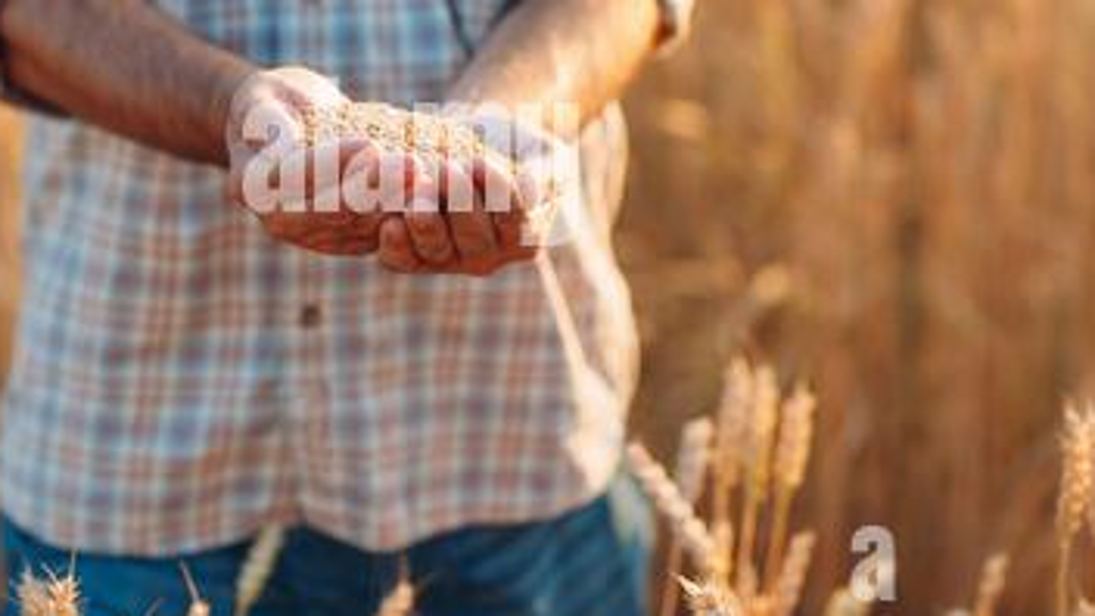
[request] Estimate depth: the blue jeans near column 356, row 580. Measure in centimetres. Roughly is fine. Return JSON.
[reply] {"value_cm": 189}
